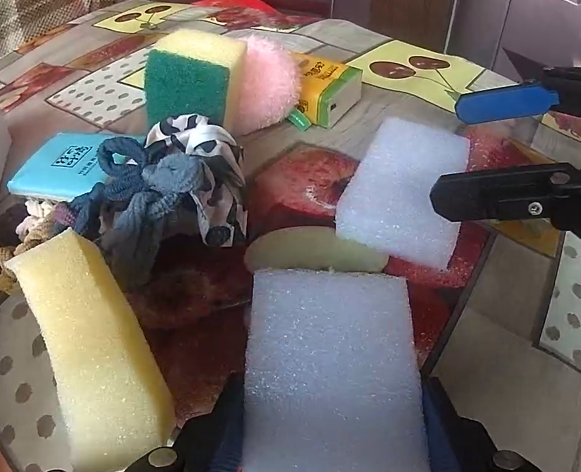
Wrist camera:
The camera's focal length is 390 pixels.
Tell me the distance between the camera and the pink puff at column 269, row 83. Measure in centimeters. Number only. 19.6
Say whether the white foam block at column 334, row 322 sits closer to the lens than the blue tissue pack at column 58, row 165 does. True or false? True
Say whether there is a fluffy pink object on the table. Yes, there is.
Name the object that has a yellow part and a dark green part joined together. A scrubbing sponge
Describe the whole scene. Several small soft items, including white and yellow sponge blocks, a fluffy pink puff and fabric hair ties, lie on a table with a fruit-patterned cover. A light-blue packet and a small yellow box are among them. Dark gripper parts are visible at the bottom and right, with a white block between the fingers at the bottom.
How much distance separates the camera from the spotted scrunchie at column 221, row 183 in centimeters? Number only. 15.0
